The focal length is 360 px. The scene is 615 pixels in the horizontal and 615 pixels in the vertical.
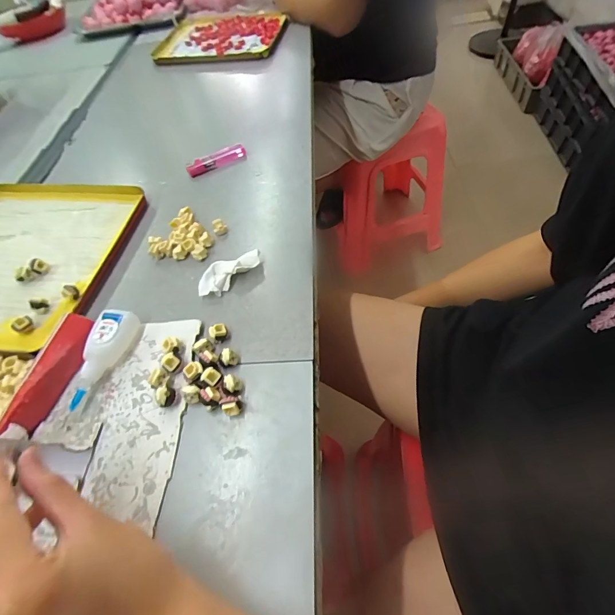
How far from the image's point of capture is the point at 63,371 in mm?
301

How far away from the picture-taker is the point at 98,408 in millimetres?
294

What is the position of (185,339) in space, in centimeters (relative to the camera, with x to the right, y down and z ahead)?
(-10.9, 2.9, 31.9)

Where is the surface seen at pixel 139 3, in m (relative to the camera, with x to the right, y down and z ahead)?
(-0.371, -0.671, 0.789)

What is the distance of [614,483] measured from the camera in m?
0.471

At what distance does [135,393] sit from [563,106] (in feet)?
6.297

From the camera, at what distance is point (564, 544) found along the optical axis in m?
0.457

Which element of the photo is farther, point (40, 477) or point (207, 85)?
point (207, 85)

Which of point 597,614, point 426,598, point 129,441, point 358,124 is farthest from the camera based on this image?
point 358,124

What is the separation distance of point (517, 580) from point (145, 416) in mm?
497

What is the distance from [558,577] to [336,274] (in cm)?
109.2

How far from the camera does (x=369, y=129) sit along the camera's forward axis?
0.866 metres

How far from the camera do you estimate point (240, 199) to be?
1.410 feet

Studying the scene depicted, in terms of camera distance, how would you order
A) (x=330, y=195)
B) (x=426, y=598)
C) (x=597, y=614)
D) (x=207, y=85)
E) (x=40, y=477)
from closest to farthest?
(x=40, y=477) < (x=426, y=598) < (x=597, y=614) < (x=207, y=85) < (x=330, y=195)

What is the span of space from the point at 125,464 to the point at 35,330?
17.6 cm

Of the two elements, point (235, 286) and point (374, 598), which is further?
point (374, 598)

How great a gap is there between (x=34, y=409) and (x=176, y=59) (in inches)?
27.01

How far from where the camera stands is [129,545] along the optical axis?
18.8 cm

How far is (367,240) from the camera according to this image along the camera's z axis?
4.343 feet

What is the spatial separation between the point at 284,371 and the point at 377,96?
2.662 feet

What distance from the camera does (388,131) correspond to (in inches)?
34.89

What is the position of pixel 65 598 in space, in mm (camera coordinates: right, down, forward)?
(-102, 123, 150)
